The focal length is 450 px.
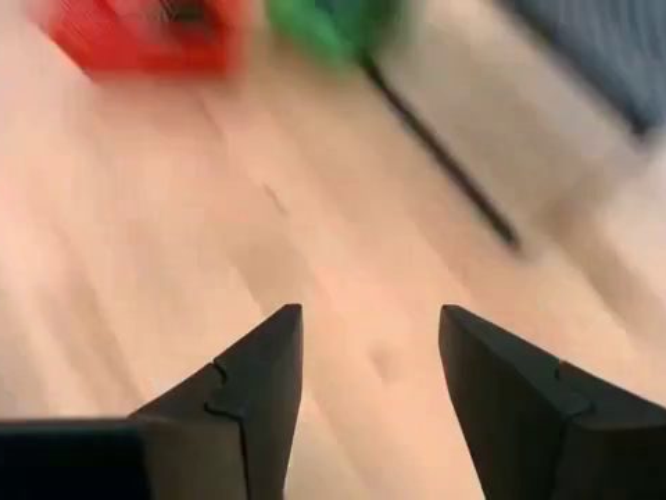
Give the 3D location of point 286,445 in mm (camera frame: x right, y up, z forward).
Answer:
(-9, -37, 85)

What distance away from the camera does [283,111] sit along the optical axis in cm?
41.7

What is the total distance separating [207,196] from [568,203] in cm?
33.1

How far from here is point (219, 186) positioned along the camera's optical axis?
0.38 m

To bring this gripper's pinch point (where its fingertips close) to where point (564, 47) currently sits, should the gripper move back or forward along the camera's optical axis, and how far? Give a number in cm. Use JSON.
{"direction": "forward", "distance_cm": 15.1}

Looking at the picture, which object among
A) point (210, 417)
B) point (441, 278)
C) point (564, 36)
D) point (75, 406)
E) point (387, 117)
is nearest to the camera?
point (210, 417)

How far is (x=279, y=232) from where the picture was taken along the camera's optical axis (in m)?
0.37

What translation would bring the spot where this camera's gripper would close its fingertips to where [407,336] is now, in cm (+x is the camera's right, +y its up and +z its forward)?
(4.6, -4.8, 23.7)

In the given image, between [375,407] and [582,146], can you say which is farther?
[582,146]

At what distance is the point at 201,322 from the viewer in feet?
1.07

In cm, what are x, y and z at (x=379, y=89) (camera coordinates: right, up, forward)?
(4.6, 15.9, 44.6)

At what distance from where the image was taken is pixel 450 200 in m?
0.41

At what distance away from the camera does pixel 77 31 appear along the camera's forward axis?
0.37 meters

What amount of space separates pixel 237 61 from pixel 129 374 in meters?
0.30

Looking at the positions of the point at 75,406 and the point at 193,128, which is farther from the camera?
the point at 193,128

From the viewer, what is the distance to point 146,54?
0.39 m

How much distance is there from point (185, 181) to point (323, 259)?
0.13m

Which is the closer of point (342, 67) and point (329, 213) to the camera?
point (329, 213)

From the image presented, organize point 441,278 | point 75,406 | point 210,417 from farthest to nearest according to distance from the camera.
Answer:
point 441,278 → point 75,406 → point 210,417

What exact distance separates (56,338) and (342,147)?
270 mm

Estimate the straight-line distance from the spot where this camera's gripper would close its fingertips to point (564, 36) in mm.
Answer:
246

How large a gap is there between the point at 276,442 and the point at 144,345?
270mm

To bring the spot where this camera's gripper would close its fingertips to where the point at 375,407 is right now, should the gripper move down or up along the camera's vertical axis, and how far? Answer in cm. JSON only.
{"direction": "down", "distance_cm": 9.4}

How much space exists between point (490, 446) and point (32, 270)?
0.35 m

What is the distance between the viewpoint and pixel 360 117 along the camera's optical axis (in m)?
0.43

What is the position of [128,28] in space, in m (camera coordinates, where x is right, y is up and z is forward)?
(-0.172, 0.187, 0.377)

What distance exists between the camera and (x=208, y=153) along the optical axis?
15.22 inches
